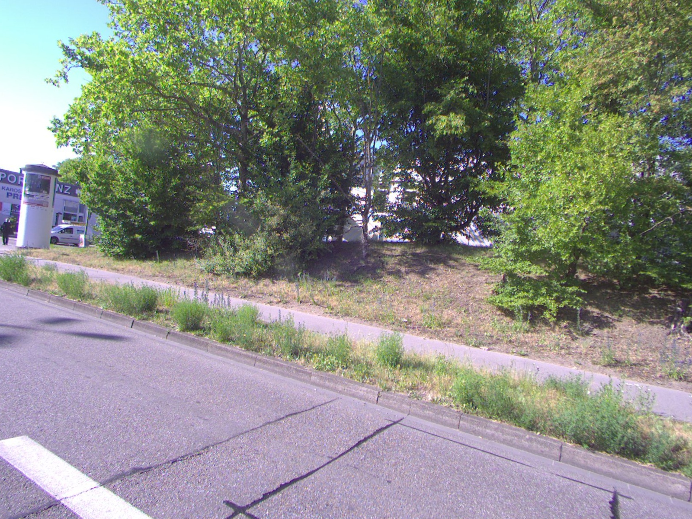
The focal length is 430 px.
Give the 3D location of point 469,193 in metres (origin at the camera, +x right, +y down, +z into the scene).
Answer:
(4.01, -2.06, 14.04)

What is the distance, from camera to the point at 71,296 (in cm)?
910

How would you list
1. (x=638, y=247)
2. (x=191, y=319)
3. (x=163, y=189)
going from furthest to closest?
(x=163, y=189) > (x=638, y=247) > (x=191, y=319)

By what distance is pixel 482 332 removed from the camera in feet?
31.0

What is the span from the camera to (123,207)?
55.3 feet

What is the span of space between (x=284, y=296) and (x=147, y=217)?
846cm

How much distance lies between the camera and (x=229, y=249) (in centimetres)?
1427

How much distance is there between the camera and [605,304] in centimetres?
1017

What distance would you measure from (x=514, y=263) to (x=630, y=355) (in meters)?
3.16

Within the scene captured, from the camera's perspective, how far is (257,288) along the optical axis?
12765 millimetres

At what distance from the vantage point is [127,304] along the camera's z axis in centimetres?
806

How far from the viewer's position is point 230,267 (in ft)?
46.0

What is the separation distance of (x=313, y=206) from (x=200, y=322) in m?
8.29

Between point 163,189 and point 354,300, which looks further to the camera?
point 163,189

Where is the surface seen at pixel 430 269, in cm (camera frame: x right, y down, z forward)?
(260, 30, 1319)

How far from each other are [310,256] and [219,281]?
3.06 meters

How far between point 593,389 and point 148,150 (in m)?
16.3

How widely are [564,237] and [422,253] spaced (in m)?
5.86

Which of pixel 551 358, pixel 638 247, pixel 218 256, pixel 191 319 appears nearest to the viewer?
pixel 191 319

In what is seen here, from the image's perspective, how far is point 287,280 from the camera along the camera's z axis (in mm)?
12918

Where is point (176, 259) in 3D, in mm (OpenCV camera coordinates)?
(-6665, 11, 16576)

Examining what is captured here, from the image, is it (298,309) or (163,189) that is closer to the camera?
(298,309)

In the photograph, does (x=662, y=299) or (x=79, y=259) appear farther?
(x=79, y=259)
